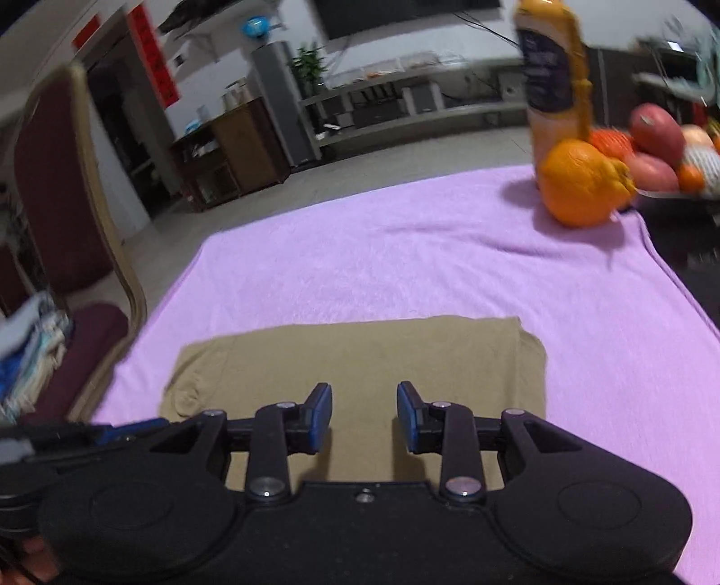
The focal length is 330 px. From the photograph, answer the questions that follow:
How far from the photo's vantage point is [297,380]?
214mm

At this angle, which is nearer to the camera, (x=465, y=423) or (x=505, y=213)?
(x=465, y=423)

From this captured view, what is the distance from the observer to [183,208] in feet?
9.179

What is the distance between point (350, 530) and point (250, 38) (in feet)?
8.780

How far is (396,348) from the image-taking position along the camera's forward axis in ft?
0.733

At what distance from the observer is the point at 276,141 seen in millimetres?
2072

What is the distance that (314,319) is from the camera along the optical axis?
325 mm

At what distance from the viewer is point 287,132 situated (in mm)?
2038

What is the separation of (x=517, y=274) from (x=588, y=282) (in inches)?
2.73

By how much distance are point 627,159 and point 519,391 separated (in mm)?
342

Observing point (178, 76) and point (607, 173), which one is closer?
point (607, 173)

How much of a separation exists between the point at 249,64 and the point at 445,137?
1.509 metres

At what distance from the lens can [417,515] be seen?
5.0 cm

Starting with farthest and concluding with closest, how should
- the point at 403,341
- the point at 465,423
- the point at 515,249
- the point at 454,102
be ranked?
the point at 454,102 > the point at 515,249 > the point at 403,341 > the point at 465,423

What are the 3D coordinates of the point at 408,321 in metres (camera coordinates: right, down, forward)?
(0.030, 0.007, 0.244)

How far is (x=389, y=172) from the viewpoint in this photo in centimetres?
168.3

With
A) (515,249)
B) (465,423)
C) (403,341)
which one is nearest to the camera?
(465,423)

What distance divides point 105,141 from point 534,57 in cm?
398.2

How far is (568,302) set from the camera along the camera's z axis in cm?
24.6

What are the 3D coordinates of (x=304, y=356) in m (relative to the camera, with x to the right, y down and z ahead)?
(-0.044, 0.031, 0.233)

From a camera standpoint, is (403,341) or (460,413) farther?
(403,341)

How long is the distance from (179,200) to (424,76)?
283.2 cm

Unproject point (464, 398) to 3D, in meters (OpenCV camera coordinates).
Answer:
(0.057, 0.050, 0.185)
